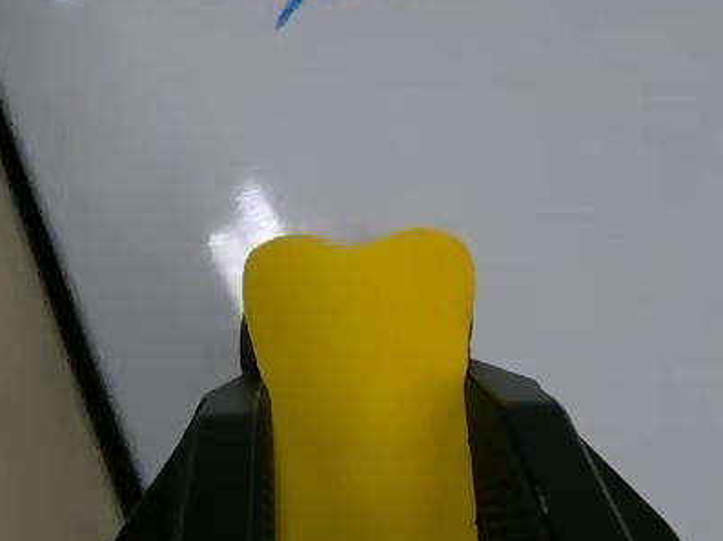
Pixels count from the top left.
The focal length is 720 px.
- For this image, determine the depth of the surface at (155, 244). Give it in centimetres.
- The surface at (155, 244) is at a depth of 12.6 cm.
- Distance, the yellow eraser at (368, 441) to the surface at (532, 520)? Give it in centimetres.
- The estimated distance from the surface at (532, 520) to the yellow eraser at (368, 441) is 2.5 cm.
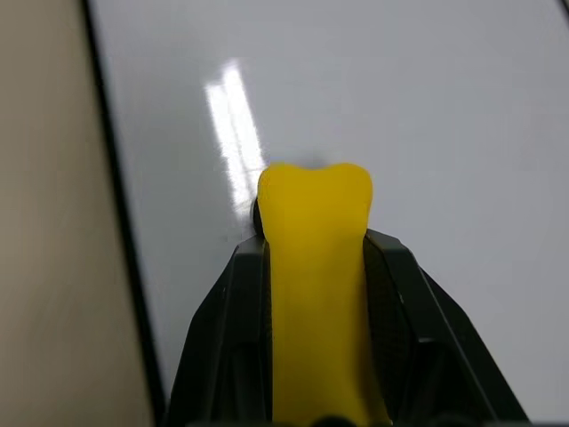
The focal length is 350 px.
- For this image, determine the depth of the eraser at (316, 240). Give it in centimetres.
- The eraser at (316, 240) is at a depth of 9.1 cm.
- Distance, the surface at (269, 395) to the eraser at (316, 240)? Give it in centimetres.
- The estimated distance from the eraser at (316, 240) to the surface at (269, 395) is 3.8 cm.
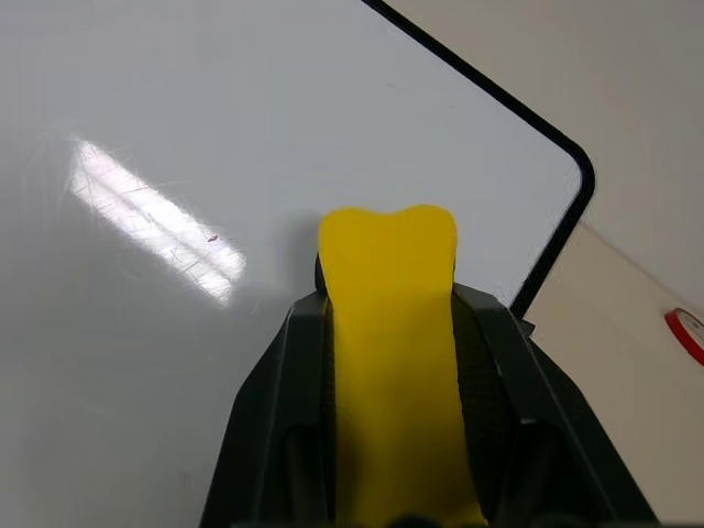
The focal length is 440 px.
- For this image, determine the depth of the surface at (84, 267). Give it in centimetres.
- The surface at (84, 267) is at a depth of 10.8 cm.
- Distance, the surface at (443, 226) to the yellow eraser at (387, 331)? Give it in centimetres.
- The estimated distance from the yellow eraser at (387, 331) to the surface at (443, 226) is 3.0 cm.
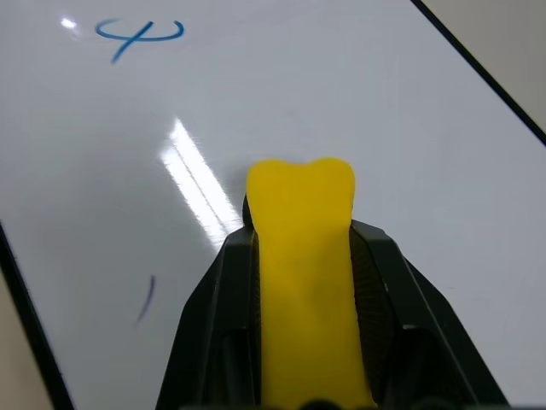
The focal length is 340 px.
- For this image, determine the depth of the surface at (300, 363). Give it in centimetres.
- The surface at (300, 363) is at a depth of 7.7 cm.
- Distance, the faint dark stroke at (152, 288) to the surface at (171, 150)? Give it in centimetres.
- The estimated distance from the surface at (171, 150) to the faint dark stroke at (152, 288) is 4.8 cm.
